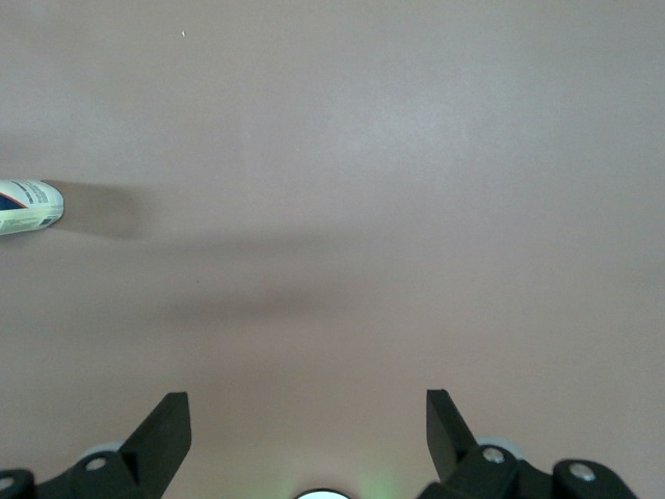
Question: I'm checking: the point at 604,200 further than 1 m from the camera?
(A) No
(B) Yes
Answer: A

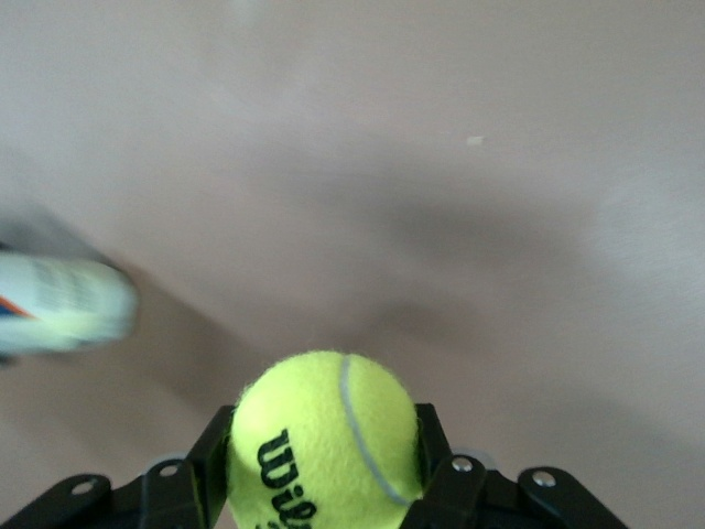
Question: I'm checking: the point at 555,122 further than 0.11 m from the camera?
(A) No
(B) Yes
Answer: B

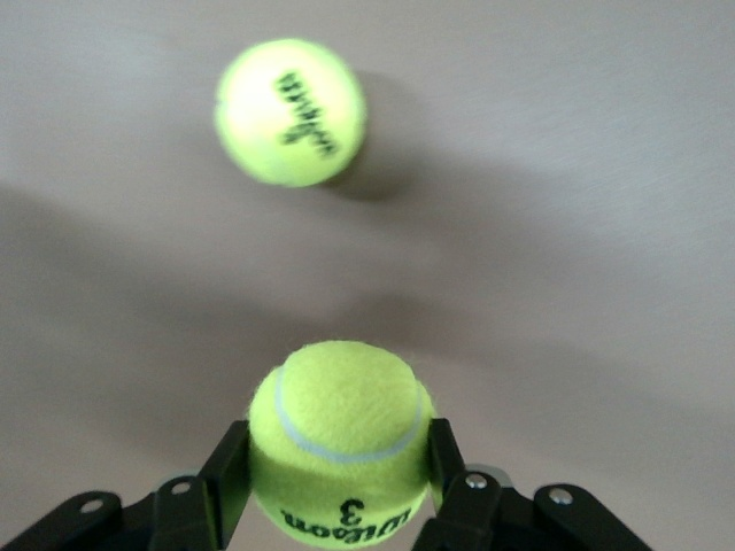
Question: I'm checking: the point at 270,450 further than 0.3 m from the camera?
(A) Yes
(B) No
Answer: B

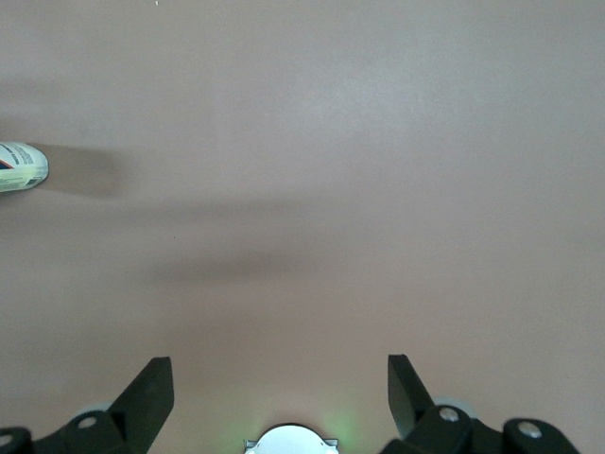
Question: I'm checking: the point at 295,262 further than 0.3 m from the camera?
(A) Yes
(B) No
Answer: A

